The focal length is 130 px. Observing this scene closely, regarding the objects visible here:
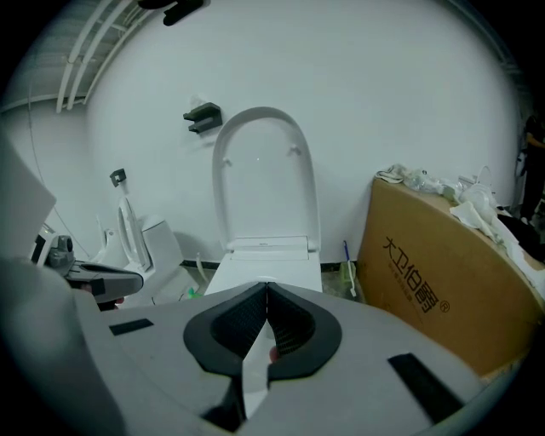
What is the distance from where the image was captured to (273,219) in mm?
487

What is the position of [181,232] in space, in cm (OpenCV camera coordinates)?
(-71.4, 9.7, 91.8)

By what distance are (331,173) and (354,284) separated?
71.0 cm

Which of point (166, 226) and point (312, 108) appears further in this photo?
point (166, 226)

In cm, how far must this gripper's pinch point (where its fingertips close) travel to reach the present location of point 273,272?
32.6

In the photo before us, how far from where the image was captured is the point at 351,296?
0.647 m

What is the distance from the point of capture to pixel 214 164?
1.416ft

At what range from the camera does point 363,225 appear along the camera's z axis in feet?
2.171

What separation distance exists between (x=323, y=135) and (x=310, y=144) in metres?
0.070

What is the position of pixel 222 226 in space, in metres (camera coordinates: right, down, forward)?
(-0.197, 0.029, 0.511)

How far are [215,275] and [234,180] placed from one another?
0.356 metres

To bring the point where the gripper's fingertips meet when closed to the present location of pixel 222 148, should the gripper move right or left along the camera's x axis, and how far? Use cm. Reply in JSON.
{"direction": "left", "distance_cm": 17.3}

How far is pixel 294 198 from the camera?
450 mm

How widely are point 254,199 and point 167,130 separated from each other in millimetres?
736

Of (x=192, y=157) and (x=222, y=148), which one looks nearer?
(x=222, y=148)

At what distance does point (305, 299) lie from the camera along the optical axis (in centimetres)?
7.6

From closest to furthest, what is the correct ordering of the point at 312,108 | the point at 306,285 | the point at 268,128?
the point at 306,285 → the point at 268,128 → the point at 312,108

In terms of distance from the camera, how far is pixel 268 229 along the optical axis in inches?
19.79

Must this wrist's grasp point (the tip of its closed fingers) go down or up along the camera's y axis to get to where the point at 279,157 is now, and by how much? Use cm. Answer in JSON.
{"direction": "up", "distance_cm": 27.0}

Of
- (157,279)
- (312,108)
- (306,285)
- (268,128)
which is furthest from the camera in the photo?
(157,279)

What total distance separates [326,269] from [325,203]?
50.9cm

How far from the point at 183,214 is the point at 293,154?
2.769 ft

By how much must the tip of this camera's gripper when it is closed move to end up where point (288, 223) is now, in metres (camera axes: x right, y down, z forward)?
(0.073, -0.040, 0.374)

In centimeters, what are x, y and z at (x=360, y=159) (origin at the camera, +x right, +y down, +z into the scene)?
(43.0, -28.9, 51.1)

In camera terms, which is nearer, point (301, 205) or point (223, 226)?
point (301, 205)

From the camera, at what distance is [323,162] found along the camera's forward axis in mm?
553

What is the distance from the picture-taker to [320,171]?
0.576 meters
